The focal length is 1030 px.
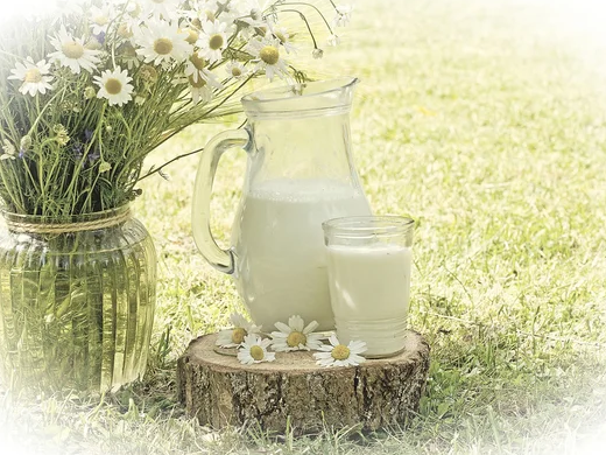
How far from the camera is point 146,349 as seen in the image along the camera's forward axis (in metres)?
2.60

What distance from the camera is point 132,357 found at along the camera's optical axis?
100 inches

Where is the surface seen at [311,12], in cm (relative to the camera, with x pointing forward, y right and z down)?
(262, 2, -54)

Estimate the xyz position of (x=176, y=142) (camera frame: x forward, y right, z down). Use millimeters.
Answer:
(5695, -696, -465)

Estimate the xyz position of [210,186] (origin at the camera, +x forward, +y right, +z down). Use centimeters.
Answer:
(252, -23, -10)

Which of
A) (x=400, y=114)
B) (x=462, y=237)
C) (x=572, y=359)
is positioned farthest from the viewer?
(x=400, y=114)

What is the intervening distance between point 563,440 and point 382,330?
20.3 inches

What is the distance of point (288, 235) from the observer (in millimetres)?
2401

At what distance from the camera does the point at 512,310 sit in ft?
10.5

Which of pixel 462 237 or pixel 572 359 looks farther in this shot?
pixel 462 237

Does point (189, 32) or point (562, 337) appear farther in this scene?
point (562, 337)

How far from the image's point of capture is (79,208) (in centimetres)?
241

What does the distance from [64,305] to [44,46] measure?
59cm

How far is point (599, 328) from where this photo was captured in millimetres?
3084

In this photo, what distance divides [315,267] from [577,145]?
128 inches

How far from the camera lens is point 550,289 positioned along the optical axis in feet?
11.1

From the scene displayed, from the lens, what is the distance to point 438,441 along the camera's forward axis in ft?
7.93

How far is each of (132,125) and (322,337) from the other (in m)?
0.67

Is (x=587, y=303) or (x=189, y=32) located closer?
(x=189, y=32)

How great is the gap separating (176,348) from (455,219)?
160cm

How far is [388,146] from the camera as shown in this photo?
533 cm

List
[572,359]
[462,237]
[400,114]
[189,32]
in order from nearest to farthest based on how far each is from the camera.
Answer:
1. [189,32]
2. [572,359]
3. [462,237]
4. [400,114]

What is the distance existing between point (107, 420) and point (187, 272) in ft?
3.77
